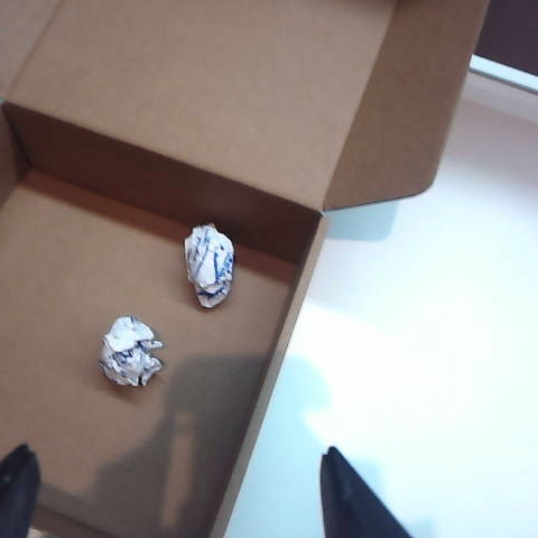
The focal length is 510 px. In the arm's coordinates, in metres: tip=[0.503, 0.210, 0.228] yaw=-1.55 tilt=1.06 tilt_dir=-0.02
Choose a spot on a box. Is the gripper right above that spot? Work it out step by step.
Box: pixel (151, 120)
Spot straight below the gripper: (180, 521)
Error right in the image: about -0.032 m
Error up in the image: about 0.201 m
Image right, in the arm's axes = (cos(yaw), sin(yaw)) = (cos(-1.55), sin(-1.55)) = (0.021, -1.000)
Image up, in the arm's axes = (-sin(yaw), cos(yaw)) = (1.000, 0.021)
Move = error right * image right + error up * image up = -0.032 * (0.021, -1.000) + 0.201 * (1.000, 0.021) = (0.200, 0.036) m
Goal = tip + move = (0.503, 0.210) + (0.200, 0.036) = (0.703, 0.246) m
Length of the move = sqrt(0.200^2 + 0.036^2) = 0.203 m
Lined up (within 0.02 m)? 0.203 >= 0.02, so no
